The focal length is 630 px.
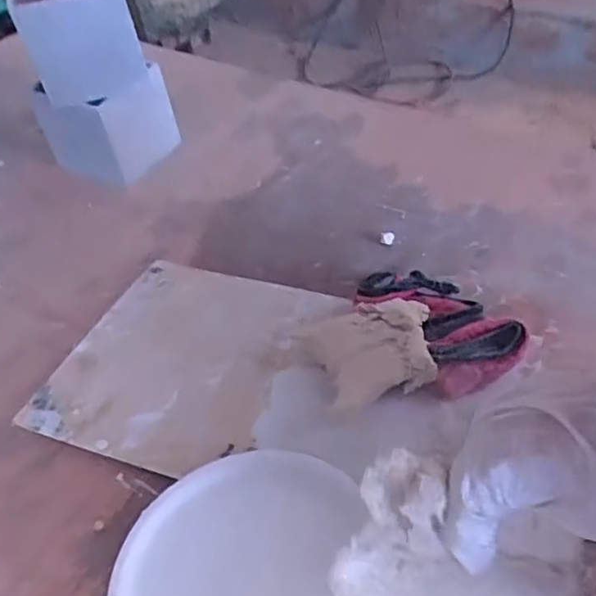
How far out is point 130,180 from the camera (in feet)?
2.750

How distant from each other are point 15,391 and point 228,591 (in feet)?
1.016

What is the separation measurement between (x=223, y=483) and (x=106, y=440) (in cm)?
14.8

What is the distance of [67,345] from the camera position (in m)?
0.651

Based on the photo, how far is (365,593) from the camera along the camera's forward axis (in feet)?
0.862

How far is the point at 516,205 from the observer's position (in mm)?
723

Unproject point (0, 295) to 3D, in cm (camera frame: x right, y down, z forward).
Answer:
(-30.7, -0.1, 70.2)

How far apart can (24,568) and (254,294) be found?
0.314 meters

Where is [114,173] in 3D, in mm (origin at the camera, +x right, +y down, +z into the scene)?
(-226, -153, 832)

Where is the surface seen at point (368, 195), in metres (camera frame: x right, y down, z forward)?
(0.086, -0.123, 0.761)

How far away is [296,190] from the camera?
2.611 feet

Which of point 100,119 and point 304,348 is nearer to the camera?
point 304,348

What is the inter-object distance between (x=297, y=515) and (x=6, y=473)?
0.263 m

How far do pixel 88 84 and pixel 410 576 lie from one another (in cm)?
68.5

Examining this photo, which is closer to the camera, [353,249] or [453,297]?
[453,297]

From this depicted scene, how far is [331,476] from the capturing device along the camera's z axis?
17.40 inches

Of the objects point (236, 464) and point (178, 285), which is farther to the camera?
point (178, 285)

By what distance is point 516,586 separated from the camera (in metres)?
0.278

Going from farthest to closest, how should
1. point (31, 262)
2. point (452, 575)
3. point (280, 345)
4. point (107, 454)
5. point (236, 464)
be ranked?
point (31, 262) → point (280, 345) → point (107, 454) → point (236, 464) → point (452, 575)

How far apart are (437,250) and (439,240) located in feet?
0.052

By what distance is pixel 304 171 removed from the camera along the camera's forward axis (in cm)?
81.3

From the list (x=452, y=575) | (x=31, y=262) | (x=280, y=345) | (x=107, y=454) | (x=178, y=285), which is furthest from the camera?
(x=31, y=262)

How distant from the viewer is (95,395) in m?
0.584
